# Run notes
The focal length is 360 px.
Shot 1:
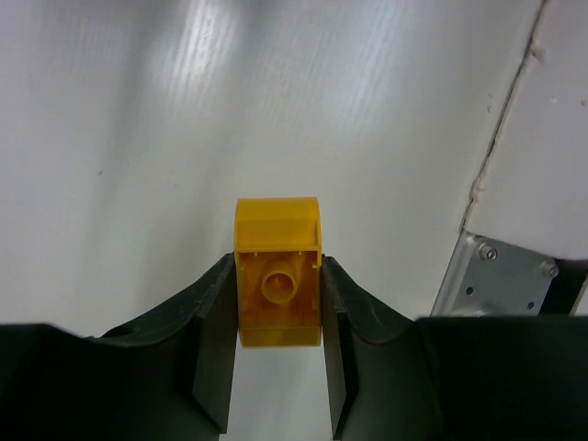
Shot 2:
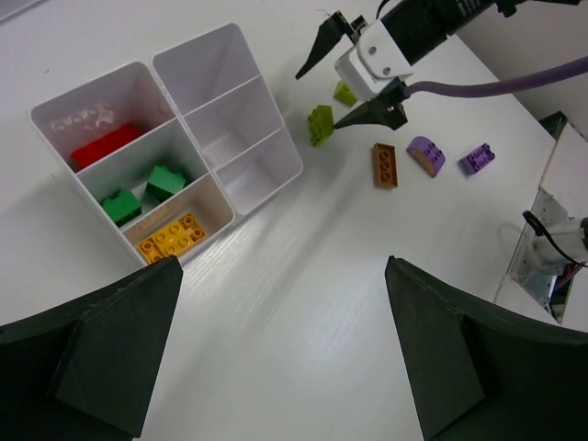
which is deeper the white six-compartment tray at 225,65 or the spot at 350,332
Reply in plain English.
Between the white six-compartment tray at 225,65 and the spot at 350,332, the greater distance from the camera belongs to the spot at 350,332.
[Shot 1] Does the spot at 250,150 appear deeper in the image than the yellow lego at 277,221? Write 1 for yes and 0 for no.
1
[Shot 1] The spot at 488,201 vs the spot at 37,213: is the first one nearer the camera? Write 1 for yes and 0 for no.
0
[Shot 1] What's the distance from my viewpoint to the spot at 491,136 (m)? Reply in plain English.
Seen from the camera, the spot at 491,136 lies at a depth of 0.246m.
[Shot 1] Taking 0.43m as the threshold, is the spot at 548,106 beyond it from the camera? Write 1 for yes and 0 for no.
0
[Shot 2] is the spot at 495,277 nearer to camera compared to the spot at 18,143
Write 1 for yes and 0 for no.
0
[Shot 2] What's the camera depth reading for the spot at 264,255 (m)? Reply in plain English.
Looking through the camera, the spot at 264,255 is about 0.425m away.
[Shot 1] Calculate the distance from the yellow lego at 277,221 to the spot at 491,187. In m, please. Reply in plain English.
The segment joining the yellow lego at 277,221 and the spot at 491,187 has a length of 0.184m.
